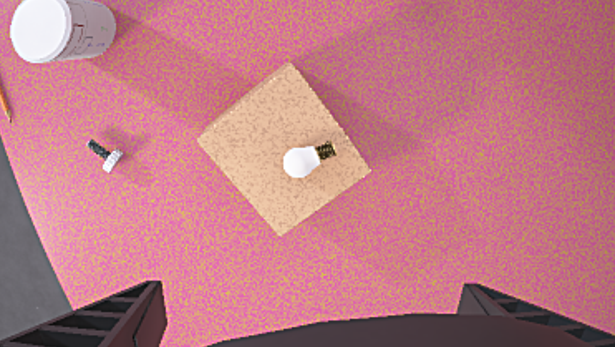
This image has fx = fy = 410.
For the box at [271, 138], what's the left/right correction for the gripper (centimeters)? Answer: It comes to 1.7 centimeters left.
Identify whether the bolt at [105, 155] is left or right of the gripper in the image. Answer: I'd say left.
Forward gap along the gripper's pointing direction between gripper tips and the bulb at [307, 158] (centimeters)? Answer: I'd say 26.4 centimeters.
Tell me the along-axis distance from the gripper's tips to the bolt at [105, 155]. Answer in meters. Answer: Close to 0.355 meters.
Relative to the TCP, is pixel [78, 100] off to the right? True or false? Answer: False.
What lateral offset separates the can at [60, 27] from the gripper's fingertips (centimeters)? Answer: 19.6 centimeters left, approximately.
